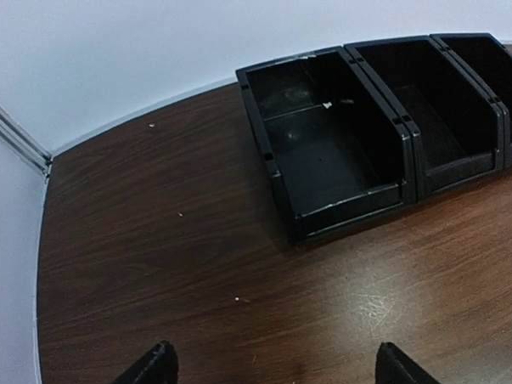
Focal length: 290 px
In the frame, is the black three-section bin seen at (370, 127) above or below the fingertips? above
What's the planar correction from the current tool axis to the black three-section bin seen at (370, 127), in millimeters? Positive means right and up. [92, 55]
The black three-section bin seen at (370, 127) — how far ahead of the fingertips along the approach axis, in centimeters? 20.8
